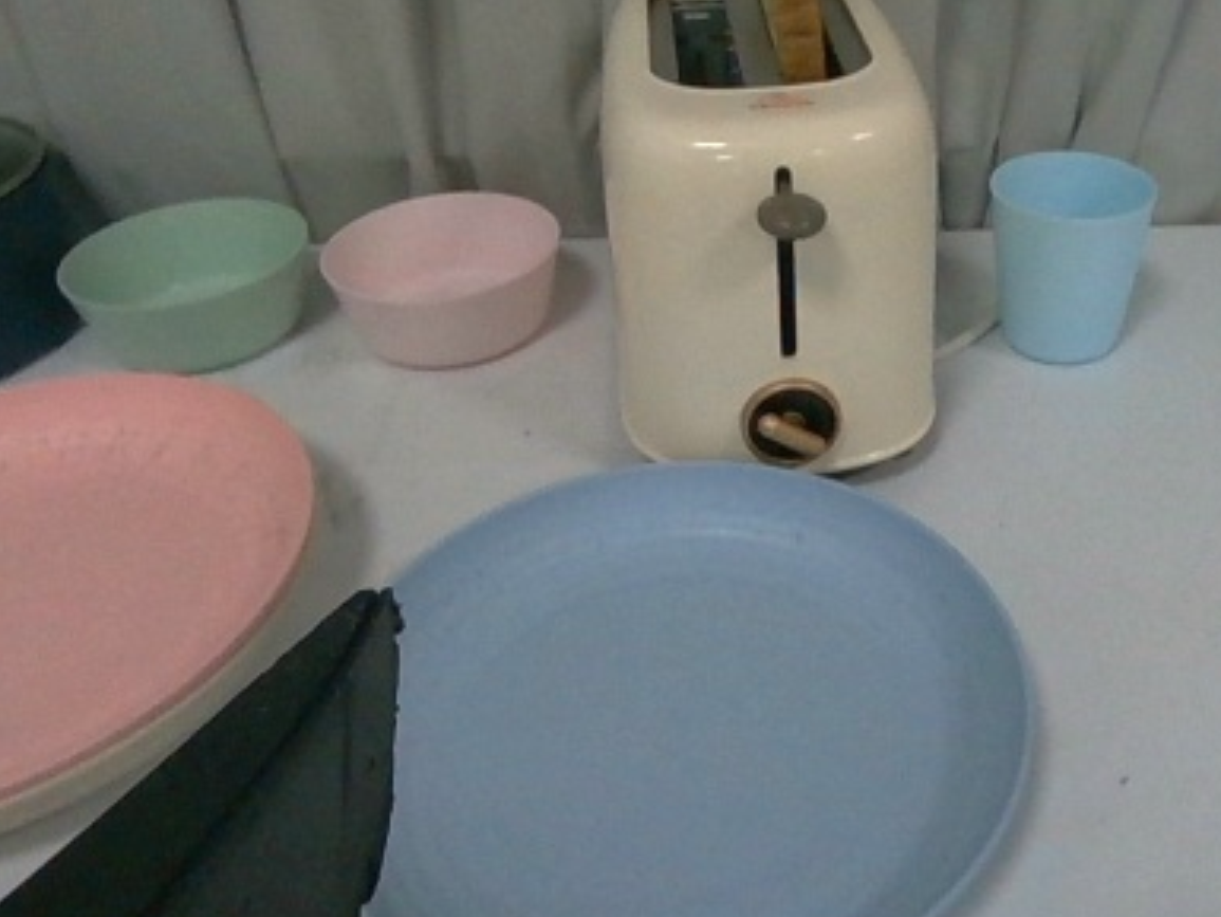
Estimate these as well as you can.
The pink plate @ (1,598) is the target. Which way does the toaster have to move in the image to reach it, right or left? left
Toward the light blue cup: must the pink plate @ (1,598) shift left or right in the frame? right
Which horizontal direction in the frame leads the blue plate @ (718,702) to the pink plate @ (1,598)? left
To be placed on the pink plate @ (1,598), does the light blue cup have to go down or up in the frame? down
With the gripper fingers opening to 10 cm, is the light blue cup too wide to fit between them? Yes or no? no
Considering only the image's vertical axis, to reach the blue plate @ (718,702), which way does the light blue cup need to move? down
